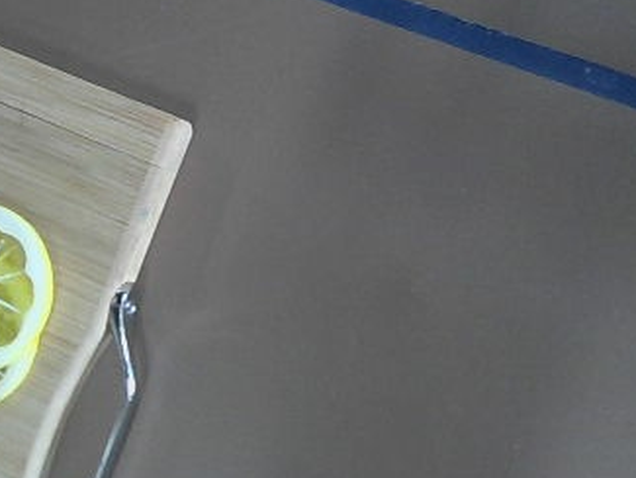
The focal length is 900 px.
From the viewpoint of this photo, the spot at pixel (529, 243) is 30.7cm away.
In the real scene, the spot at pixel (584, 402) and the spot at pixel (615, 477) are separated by 2.5cm, point to point.
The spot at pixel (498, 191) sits 30.9cm from the camera.
